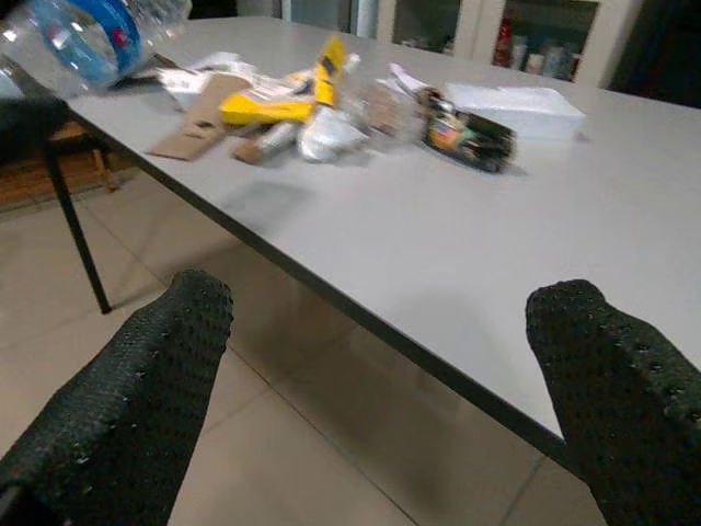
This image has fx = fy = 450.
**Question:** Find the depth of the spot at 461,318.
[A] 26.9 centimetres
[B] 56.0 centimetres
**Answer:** A

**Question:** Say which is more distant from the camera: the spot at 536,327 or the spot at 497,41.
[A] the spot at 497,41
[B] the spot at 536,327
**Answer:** A

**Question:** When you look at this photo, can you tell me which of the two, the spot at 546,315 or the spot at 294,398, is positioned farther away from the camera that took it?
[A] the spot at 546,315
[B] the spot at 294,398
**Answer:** B

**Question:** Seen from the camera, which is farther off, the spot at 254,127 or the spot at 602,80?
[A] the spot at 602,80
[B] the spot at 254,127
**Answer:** A

